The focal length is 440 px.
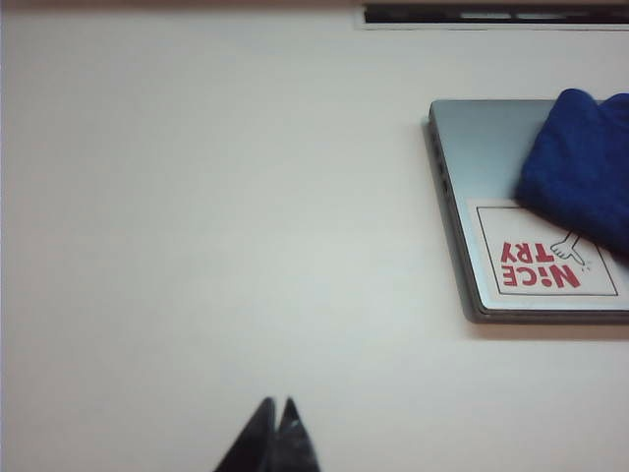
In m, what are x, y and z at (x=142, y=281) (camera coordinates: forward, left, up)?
(0.310, 0.124, -0.031)

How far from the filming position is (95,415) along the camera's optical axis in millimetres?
251

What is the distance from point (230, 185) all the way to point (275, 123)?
9.2 centimetres

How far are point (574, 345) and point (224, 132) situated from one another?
330 millimetres

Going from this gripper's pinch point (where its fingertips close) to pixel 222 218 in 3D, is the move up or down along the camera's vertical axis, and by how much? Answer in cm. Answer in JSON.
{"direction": "up", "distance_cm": 5.2}

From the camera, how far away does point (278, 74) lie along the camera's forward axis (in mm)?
483

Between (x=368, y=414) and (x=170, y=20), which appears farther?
(x=170, y=20)

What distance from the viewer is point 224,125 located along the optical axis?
1.395 ft

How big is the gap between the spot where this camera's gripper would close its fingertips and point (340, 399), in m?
0.174

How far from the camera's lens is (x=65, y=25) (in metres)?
0.547

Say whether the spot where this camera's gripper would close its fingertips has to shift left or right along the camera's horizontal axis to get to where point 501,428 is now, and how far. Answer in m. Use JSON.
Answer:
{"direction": "right", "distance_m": 0.109}

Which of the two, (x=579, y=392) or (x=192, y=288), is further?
(x=192, y=288)

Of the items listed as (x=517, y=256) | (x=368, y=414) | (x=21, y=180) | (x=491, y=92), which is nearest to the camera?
(x=368, y=414)

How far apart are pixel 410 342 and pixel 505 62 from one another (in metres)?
0.377

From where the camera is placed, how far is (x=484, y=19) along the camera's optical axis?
22.62 inches

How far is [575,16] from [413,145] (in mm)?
366

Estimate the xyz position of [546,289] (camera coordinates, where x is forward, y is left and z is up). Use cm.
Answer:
(28.7, -14.3, -3.4)

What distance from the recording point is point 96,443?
24.1 cm

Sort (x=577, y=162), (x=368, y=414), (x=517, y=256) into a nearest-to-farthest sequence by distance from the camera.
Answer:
(x=368, y=414) → (x=517, y=256) → (x=577, y=162)

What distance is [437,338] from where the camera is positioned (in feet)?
0.934

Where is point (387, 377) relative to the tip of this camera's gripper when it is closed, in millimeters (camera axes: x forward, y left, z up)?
(173, -48, -46)

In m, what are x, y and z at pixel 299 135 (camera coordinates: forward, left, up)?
(0.417, 0.022, 0.095)

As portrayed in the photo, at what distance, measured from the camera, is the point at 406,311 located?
298 millimetres

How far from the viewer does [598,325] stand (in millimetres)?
293

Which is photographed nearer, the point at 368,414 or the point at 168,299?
the point at 368,414

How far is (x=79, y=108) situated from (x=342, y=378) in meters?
0.368

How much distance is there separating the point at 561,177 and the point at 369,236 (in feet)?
0.476
